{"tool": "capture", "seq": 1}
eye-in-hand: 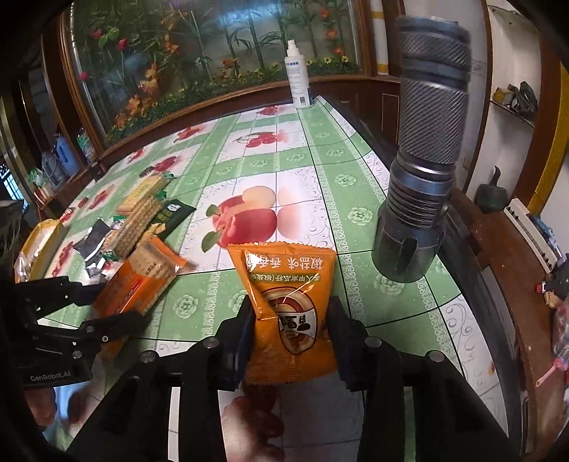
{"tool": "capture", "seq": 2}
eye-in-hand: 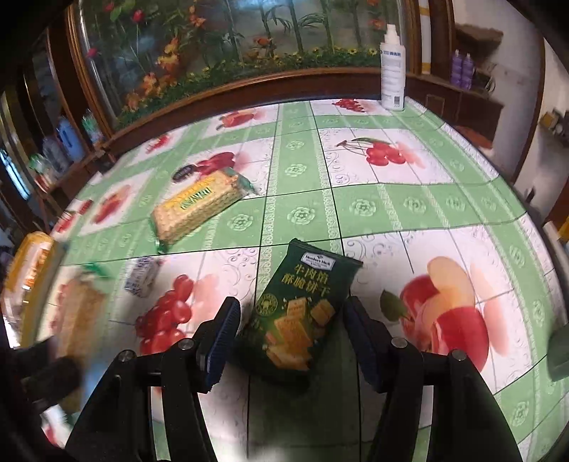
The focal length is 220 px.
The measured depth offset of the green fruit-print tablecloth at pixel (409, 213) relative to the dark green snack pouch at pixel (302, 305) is 1.6 inches.
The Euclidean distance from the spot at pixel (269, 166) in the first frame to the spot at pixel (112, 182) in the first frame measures 18.2 inches.
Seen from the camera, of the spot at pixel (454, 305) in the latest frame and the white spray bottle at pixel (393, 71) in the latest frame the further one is the white spray bottle at pixel (393, 71) in the latest frame.
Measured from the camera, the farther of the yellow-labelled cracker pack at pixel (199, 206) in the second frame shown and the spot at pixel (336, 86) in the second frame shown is the spot at pixel (336, 86) in the second frame shown.
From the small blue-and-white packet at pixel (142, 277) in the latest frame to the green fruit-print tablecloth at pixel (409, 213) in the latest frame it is 9.4 inches.
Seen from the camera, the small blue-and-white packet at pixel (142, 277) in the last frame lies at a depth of 6.4 inches.
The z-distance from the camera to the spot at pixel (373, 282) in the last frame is 5.2 inches.
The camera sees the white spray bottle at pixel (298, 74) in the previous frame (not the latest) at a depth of 14.6 inches.
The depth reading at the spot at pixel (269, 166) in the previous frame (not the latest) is 10.4 inches.
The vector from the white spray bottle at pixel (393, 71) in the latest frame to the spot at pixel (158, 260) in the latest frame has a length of 17.2 inches.
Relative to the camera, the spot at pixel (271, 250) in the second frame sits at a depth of 6.3 inches.
